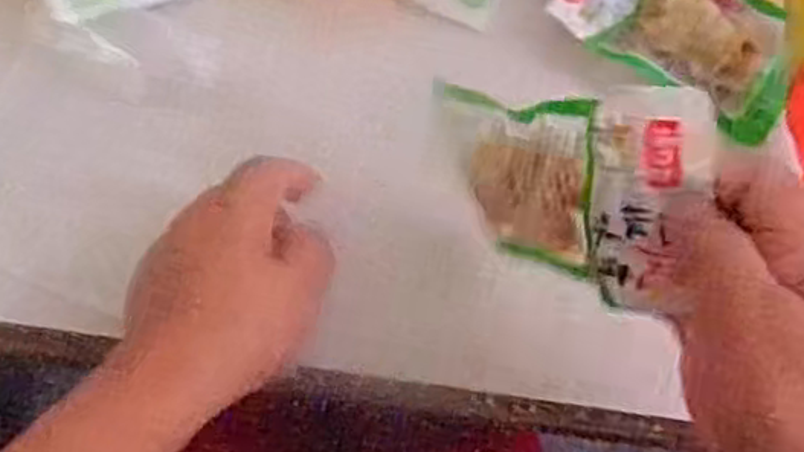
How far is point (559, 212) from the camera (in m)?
0.358
